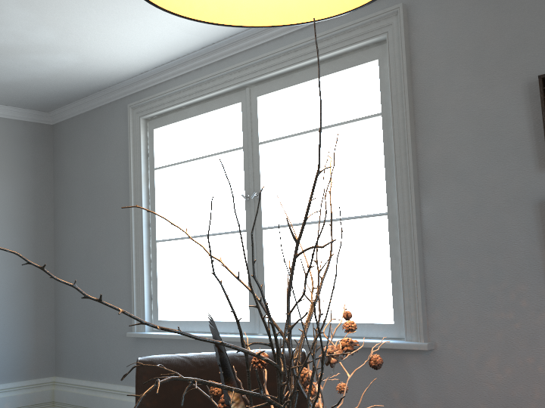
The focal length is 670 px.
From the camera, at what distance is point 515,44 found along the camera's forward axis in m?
3.15

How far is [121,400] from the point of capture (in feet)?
17.1

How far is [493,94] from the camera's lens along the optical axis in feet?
10.5

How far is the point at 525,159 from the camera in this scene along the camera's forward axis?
3.09m

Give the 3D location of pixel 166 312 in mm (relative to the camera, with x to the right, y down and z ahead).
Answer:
(-822, 846, 5232)

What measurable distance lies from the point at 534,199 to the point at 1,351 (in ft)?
15.0

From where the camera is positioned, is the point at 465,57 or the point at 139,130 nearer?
the point at 465,57

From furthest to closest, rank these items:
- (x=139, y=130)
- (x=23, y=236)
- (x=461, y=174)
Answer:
(x=23, y=236), (x=139, y=130), (x=461, y=174)

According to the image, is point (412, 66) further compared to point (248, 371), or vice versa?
point (412, 66)

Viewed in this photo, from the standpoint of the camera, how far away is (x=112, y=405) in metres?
5.28

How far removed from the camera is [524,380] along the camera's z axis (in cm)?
303

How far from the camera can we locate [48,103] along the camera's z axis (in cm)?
587

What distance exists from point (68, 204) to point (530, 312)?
4.25 meters

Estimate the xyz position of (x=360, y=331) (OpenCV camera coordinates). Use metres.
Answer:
(0.49, 0.71, 3.74)

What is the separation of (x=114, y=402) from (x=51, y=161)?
7.61ft

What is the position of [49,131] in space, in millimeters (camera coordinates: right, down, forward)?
(-2056, -666, 6246)

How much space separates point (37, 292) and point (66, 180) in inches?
40.5

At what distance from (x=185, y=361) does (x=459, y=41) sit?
2060 millimetres

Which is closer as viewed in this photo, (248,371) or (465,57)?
(248,371)

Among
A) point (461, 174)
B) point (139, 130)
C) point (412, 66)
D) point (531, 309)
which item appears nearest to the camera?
point (531, 309)

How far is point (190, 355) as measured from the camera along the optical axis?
10.2 feet

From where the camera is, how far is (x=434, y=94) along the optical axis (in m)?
3.44

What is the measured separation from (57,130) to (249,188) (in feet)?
8.54
